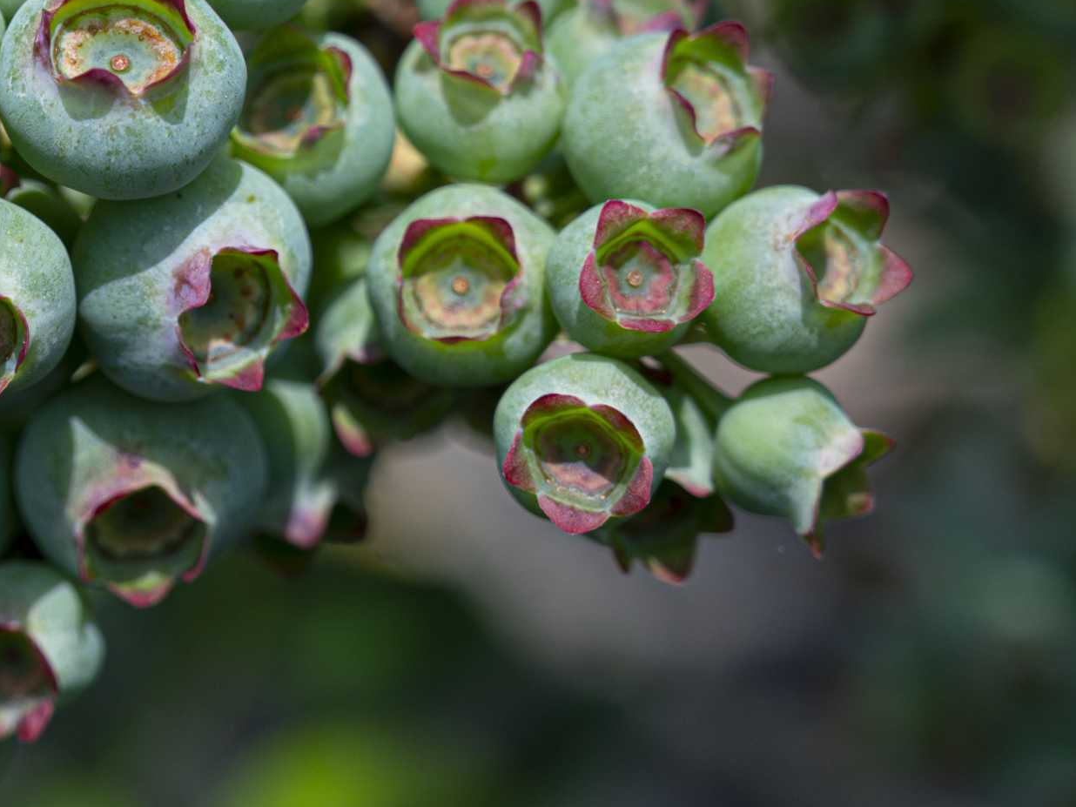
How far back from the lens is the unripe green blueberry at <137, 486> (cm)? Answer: Roughly 10.2 centimetres.
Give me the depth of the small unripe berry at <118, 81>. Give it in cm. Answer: 9.2 centimetres, roughly.
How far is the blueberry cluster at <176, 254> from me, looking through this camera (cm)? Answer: Approximately 9.7 centimetres.
